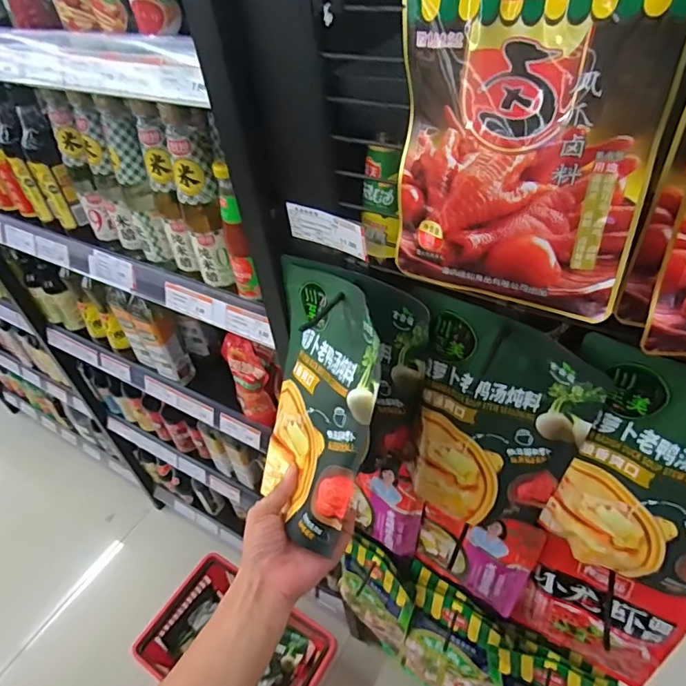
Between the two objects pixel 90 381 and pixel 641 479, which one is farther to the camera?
pixel 90 381

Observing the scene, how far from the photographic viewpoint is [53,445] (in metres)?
1.77

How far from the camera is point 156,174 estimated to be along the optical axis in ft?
2.02

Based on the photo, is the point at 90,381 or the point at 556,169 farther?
the point at 90,381

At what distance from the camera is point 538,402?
1.505ft

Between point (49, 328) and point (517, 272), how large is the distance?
43.61 inches

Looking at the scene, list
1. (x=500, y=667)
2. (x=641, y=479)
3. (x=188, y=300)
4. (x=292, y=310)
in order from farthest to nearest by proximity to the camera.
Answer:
(x=500, y=667) → (x=188, y=300) → (x=292, y=310) → (x=641, y=479)

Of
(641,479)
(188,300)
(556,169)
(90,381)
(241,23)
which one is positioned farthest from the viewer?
(90,381)

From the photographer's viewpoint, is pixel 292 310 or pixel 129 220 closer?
pixel 292 310

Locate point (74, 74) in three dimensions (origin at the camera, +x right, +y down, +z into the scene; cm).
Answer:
(-27.7, -27.7, 51.9)

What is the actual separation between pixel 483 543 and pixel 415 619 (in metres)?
0.31

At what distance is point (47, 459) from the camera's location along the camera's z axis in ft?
5.76

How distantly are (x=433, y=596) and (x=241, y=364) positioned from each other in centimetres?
50.4

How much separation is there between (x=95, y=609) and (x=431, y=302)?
1672 millimetres

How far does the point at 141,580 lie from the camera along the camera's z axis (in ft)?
5.34

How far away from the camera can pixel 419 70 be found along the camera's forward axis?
297 mm

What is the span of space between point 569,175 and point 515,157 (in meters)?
0.03

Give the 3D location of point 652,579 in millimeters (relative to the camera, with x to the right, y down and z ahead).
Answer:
(296, 226, 481)

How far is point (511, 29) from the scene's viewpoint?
0.26 meters

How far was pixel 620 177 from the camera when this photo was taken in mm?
270

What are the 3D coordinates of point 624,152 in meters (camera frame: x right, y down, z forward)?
(0.148, -0.100, 0.263)

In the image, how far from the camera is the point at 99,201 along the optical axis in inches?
28.74

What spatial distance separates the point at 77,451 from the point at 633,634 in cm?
170.9
